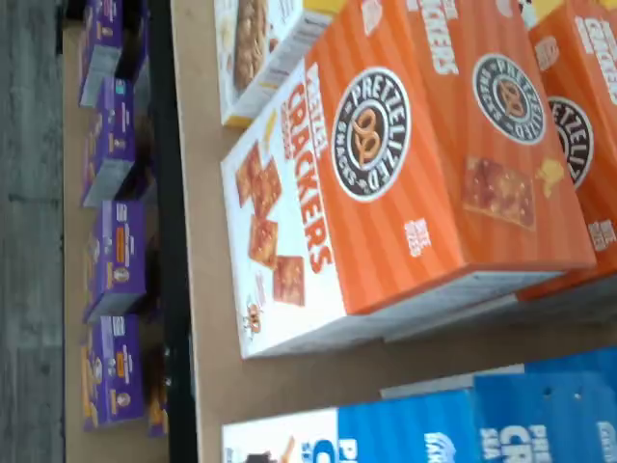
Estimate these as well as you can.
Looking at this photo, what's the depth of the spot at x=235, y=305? About 38 cm
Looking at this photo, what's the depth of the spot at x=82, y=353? About 90 cm
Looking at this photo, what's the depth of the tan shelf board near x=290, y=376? About 39 cm
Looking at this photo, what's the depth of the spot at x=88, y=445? About 90 cm
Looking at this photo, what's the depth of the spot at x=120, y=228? About 83 cm
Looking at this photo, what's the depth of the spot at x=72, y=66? About 112 cm
